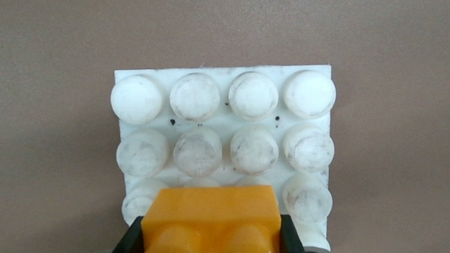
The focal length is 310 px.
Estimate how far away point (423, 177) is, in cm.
19.6
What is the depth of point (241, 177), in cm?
18.1
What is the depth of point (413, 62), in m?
0.184
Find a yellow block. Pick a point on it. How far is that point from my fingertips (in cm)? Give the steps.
Where the fingertips would meet: at (214, 228), depth ≈ 16.4 cm
Yellow block: at (205, 233), depth ≈ 13.4 cm
Forward = object depth - fingertip depth = 13.4 - 16.4 = -3.0 cm
Right of the fingertips ≈ -0.2 cm
Down from the fingertips ≈ -0.9 cm
Total distance = sqrt(forward^2 + right^2 + down^2) = sqrt((-3.0)^2 + (-0.2)^2 + (-0.9)^2) = 3.1 cm
